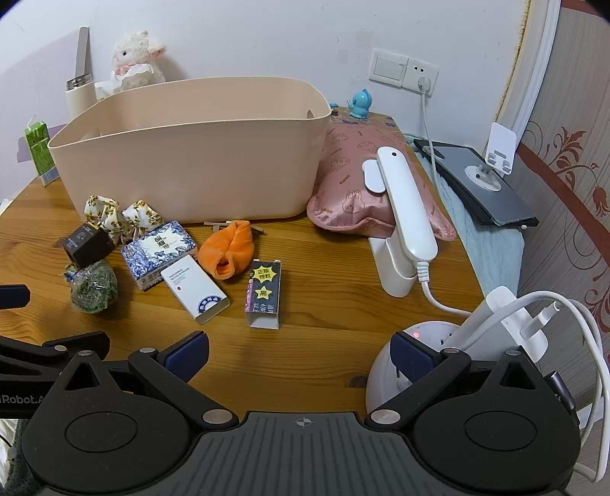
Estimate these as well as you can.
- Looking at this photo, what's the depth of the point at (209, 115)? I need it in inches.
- ~14.1in
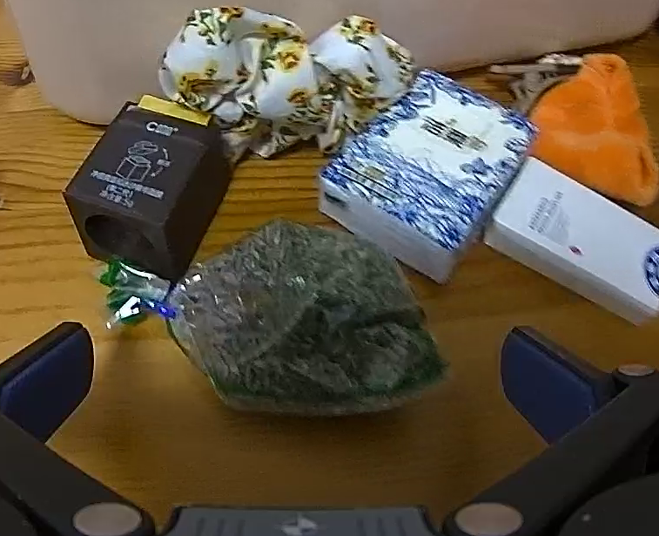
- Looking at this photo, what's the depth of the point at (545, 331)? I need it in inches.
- ~7.8in
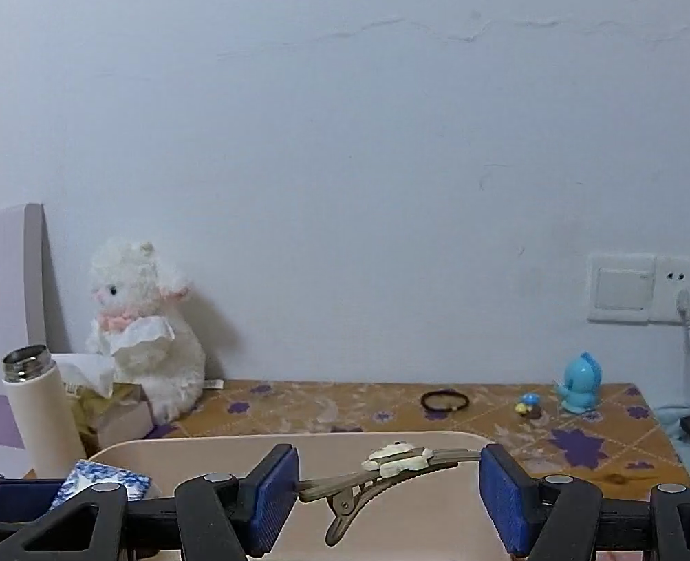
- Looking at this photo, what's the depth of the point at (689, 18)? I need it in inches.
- ~18.4in
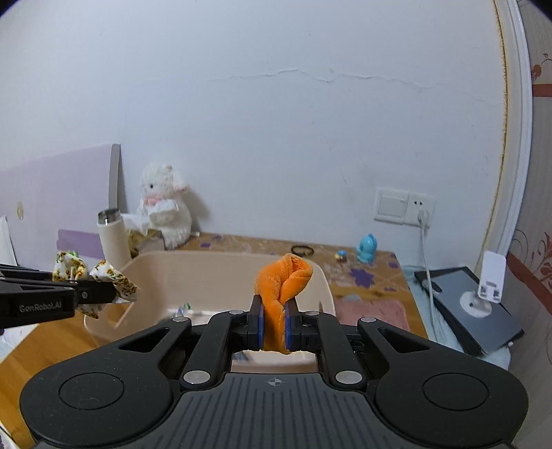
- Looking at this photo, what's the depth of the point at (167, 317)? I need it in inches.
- ~16.1in
